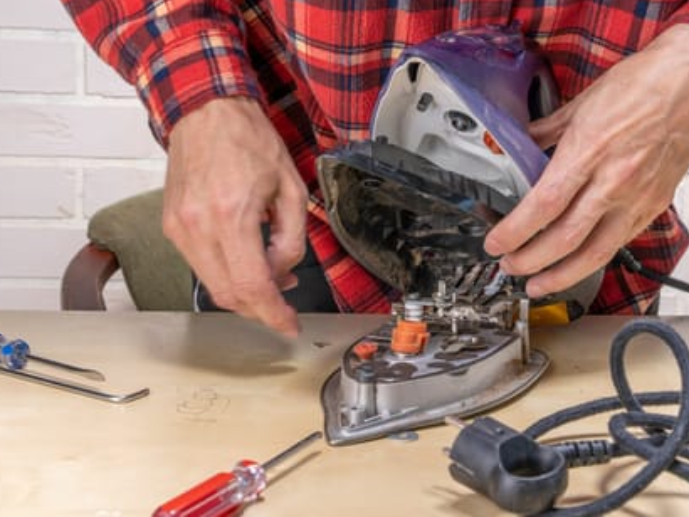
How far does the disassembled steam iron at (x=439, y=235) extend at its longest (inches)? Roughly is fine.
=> Physically, the disassembled steam iron at (x=439, y=235) is about 11 in in length.
